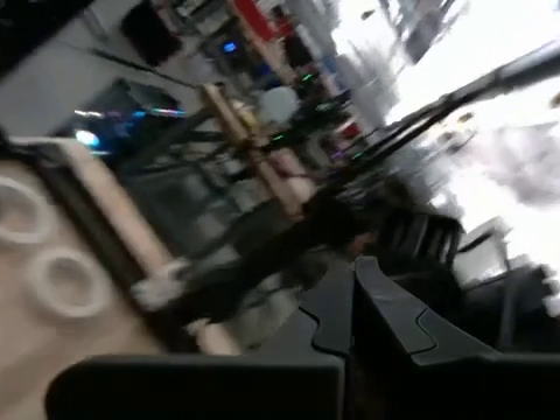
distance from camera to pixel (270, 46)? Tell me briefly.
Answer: It's about 182.0 inches away.
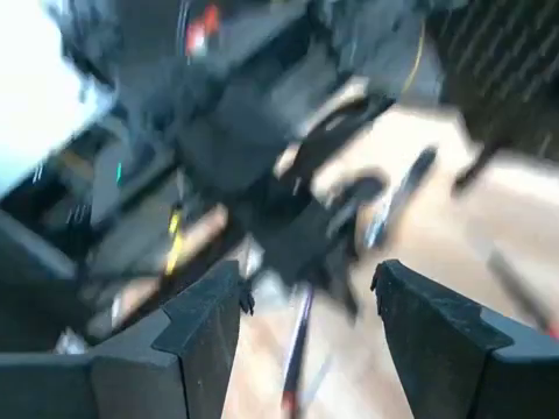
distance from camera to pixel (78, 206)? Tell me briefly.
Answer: It's about 125.0 inches away.
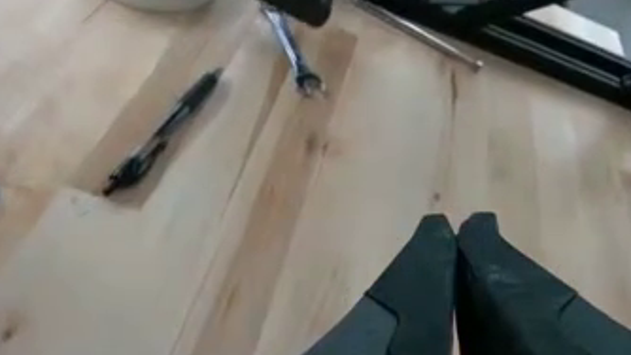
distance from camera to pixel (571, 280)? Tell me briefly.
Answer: It's about 16.8 inches away.
